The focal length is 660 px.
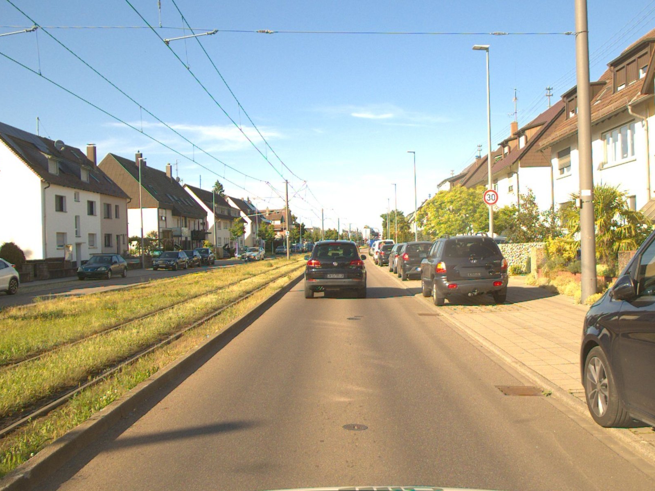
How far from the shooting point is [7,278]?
26327 mm

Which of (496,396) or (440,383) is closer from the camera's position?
(496,396)

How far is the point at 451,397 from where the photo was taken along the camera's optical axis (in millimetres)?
6958

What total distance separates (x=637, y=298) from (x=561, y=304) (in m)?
10.6

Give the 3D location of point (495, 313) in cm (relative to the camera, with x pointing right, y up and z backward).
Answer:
(368, -142, -1435)

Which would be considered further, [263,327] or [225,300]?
[225,300]

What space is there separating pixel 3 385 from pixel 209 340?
3.34 meters

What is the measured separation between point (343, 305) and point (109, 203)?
52057 millimetres

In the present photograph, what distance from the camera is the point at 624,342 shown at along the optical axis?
5.30 m

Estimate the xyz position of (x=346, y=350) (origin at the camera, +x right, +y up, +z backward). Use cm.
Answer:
(29, -151, -995)

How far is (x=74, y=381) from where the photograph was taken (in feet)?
25.0

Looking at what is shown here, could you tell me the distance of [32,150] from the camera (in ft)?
175

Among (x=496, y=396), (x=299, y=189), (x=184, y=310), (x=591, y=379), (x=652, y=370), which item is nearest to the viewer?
(x=652, y=370)

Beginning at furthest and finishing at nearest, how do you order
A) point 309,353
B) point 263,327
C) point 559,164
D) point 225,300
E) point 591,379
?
point 559,164 > point 225,300 > point 263,327 > point 309,353 > point 591,379

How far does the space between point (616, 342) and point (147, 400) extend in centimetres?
441

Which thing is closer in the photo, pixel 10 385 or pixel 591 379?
pixel 591 379

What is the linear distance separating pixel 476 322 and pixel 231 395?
7.36 meters

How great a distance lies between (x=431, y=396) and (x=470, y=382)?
910 millimetres

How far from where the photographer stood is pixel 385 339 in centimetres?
1111

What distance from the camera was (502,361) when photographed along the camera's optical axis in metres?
9.20

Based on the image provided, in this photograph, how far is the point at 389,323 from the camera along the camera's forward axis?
13.4 m

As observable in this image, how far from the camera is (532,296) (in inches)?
681

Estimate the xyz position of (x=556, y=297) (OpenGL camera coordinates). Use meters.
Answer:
(5.86, -1.27, -16.68)
